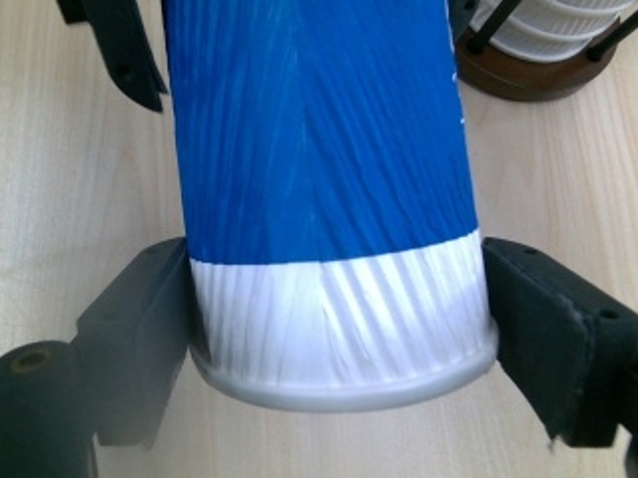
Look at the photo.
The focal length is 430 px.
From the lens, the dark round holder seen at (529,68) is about 0.212 meters away.
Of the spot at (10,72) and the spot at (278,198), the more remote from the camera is the spot at (10,72).
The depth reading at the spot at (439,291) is 0.071 meters.
